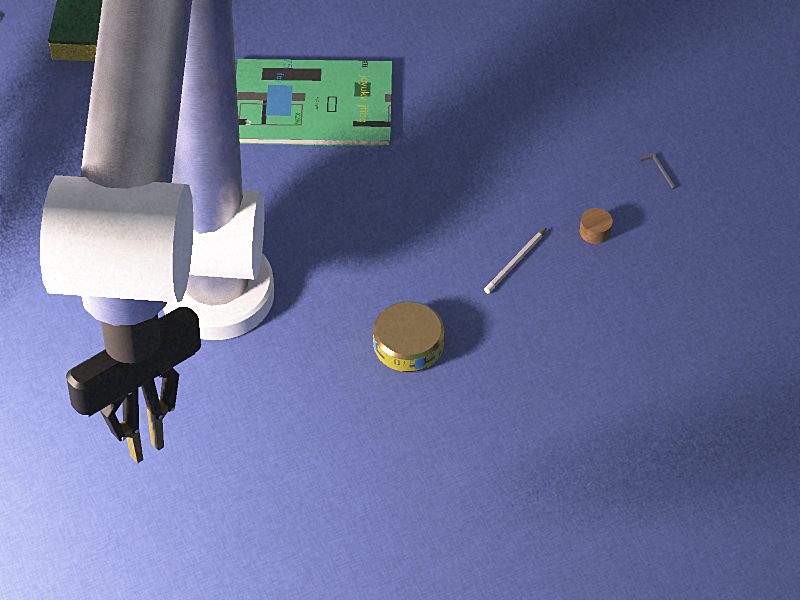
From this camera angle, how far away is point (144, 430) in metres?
2.154

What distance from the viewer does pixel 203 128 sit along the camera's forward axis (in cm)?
200.7

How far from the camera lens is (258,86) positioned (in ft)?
8.071

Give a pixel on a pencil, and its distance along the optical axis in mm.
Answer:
(514,261), 2293 mm

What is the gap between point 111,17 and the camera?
1.646 meters

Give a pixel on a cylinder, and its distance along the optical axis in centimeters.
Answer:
(596, 225), 230.8 centimeters

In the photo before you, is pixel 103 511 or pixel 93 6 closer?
pixel 103 511

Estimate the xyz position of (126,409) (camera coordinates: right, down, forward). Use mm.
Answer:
(-265, 106, 1790)

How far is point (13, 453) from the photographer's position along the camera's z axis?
84.07 inches

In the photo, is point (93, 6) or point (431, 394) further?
point (93, 6)

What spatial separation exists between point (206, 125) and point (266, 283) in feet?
0.959

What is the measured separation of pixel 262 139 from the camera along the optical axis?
2.409m

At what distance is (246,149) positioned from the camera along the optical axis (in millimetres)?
2409

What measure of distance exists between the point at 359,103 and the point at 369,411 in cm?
47.6

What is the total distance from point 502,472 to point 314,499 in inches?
8.58

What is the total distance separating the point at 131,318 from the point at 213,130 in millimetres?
421

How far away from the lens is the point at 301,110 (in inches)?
95.87

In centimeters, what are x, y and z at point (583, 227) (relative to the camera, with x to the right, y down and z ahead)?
(22.9, -9.1, 230.9)

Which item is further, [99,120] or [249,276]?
[249,276]
